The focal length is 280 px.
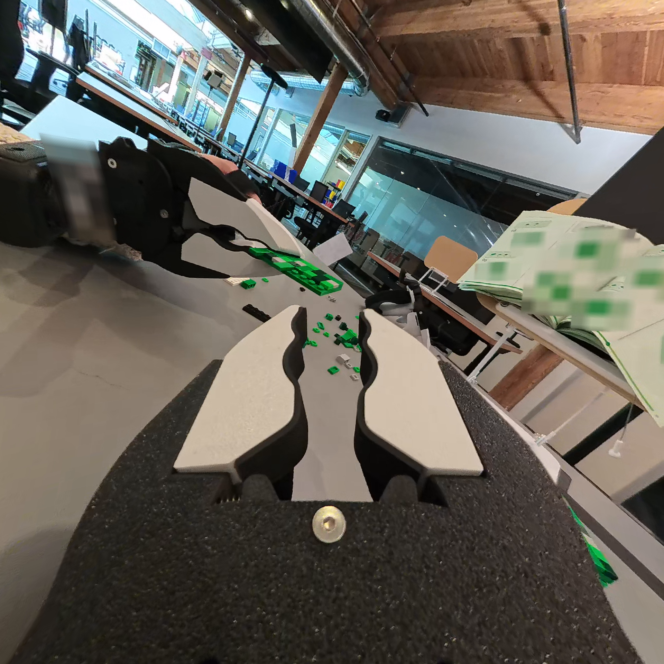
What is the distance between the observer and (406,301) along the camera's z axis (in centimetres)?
60.7

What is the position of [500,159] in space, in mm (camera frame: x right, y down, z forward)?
(2291, -2348, 3786)

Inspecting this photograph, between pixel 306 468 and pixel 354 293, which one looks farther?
pixel 354 293

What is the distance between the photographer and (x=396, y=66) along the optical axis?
172.04 inches

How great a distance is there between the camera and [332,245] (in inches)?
138.26

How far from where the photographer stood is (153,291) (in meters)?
0.266

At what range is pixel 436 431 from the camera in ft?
0.230

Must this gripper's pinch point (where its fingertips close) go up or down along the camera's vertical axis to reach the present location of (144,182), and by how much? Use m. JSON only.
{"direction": "up", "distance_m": 0.096}

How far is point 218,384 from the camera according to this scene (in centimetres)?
8.4

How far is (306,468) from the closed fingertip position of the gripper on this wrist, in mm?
114

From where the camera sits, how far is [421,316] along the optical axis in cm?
58.5

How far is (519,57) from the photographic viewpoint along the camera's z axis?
3310 mm

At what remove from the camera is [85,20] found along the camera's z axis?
276.9 centimetres

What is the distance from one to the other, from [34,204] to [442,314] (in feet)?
6.426

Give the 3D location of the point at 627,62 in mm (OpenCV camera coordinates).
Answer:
(2893, -2635, 2727)

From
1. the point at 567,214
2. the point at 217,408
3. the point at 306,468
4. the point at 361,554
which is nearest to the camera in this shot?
the point at 361,554

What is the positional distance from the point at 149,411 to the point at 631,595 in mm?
458

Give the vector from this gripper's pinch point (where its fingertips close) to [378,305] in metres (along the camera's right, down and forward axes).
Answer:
(0.102, -0.048, 0.467)

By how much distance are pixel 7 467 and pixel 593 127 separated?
194.11 inches

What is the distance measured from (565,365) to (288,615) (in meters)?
3.932

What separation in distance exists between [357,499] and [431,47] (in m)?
5.659

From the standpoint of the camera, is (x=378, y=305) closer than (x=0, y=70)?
Yes

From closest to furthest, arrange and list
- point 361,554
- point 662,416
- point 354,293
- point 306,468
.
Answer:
1. point 361,554
2. point 306,468
3. point 662,416
4. point 354,293

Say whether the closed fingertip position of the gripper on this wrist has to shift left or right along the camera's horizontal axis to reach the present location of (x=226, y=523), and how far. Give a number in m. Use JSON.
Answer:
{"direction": "left", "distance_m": 0.019}

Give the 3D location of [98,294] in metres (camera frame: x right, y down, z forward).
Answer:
(-0.186, -0.030, 0.223)

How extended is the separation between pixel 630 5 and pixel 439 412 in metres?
3.810

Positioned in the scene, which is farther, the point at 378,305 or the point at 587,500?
the point at 378,305
